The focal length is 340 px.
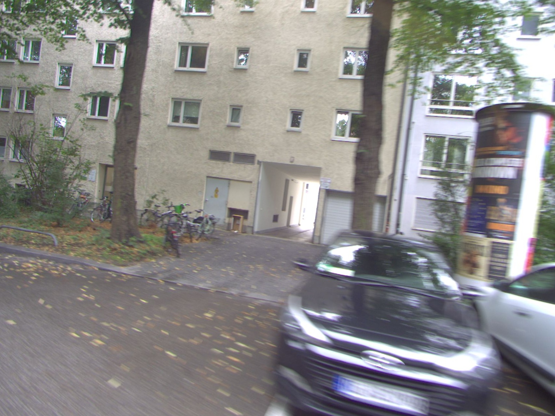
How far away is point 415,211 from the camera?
48.8 feet

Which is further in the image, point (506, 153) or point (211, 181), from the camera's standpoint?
point (211, 181)

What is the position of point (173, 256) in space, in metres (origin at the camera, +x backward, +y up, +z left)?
(-9.01, -1.22, 2.70)

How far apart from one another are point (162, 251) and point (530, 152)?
874 cm

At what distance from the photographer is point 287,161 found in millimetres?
16392

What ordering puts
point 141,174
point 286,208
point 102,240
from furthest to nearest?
point 286,208
point 141,174
point 102,240

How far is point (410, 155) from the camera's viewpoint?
49.1ft

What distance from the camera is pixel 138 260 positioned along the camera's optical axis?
8064 mm

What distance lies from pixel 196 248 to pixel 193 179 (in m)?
7.80

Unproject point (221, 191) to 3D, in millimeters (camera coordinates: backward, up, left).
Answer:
(-17286, 769, 2796)

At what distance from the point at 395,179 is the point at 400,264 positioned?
1071cm

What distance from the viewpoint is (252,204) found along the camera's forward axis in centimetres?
1681

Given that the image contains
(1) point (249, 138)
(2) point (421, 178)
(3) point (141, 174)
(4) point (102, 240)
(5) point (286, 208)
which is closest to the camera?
(4) point (102, 240)

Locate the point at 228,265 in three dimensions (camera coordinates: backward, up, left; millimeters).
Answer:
(-8786, -1419, 1259)

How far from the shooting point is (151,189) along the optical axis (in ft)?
59.8

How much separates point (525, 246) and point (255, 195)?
11.9m

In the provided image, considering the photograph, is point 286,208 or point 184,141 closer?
point 184,141

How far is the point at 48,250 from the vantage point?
7.81m

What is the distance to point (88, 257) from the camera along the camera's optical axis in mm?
7515

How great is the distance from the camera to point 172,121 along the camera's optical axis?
1815 centimetres

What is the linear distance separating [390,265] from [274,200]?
1443 centimetres

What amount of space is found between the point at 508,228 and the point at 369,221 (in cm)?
268

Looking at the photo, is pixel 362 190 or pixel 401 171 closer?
pixel 362 190
